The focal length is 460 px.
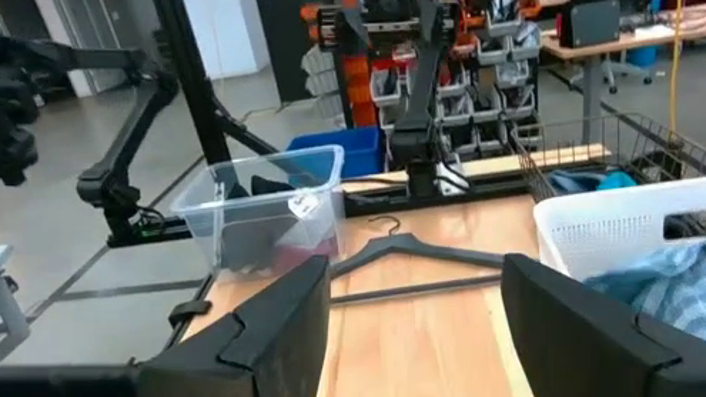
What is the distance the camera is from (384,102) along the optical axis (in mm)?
2544

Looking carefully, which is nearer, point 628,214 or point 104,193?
point 628,214

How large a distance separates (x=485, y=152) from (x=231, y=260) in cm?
197.1

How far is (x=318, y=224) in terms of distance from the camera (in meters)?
0.71

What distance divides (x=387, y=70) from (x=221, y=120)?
5.992 feet

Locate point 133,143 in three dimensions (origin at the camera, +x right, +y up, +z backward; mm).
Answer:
(-432, 108, -918)

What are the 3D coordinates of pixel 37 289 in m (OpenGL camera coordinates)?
(-1.761, -0.506, -2.618)

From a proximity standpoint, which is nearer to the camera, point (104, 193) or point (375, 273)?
point (375, 273)

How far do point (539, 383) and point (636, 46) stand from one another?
2563 mm

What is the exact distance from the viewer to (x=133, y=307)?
90.94 inches

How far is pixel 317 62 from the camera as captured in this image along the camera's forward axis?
298.7 centimetres

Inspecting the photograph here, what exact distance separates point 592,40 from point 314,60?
1.64 meters

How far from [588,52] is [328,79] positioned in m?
1.54

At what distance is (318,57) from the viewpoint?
297.4 cm

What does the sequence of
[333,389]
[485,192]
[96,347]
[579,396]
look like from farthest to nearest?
[96,347] > [485,192] > [333,389] > [579,396]

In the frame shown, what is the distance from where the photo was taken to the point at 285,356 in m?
0.07

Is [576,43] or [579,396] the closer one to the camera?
[579,396]

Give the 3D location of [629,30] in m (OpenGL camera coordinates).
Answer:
(1.425, 0.863, -2.289)

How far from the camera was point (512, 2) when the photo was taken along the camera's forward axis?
2290 mm

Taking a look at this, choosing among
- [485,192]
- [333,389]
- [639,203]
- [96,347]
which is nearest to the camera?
[639,203]

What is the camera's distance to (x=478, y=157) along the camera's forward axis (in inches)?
97.72

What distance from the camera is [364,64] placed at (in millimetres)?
2845

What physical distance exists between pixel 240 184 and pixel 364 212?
0.24 metres
